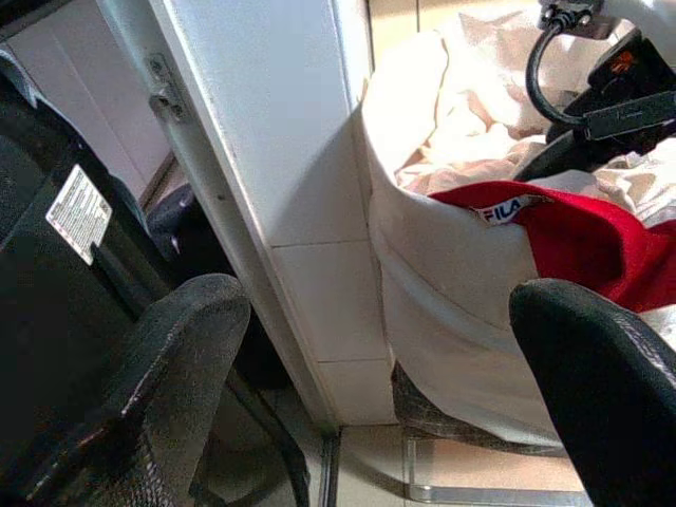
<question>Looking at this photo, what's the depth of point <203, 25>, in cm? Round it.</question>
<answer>It's about 33 centimetres away.</answer>
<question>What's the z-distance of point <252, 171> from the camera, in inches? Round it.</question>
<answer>Depth: 17 inches.</answer>
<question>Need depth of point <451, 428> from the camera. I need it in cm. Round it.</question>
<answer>51 centimetres.</answer>
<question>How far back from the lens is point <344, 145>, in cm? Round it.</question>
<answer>It's about 40 centimetres away.</answer>
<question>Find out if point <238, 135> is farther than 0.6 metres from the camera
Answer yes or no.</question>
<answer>No.</answer>
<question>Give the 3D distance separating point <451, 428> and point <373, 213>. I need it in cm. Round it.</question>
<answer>The distance is about 29 centimetres.</answer>
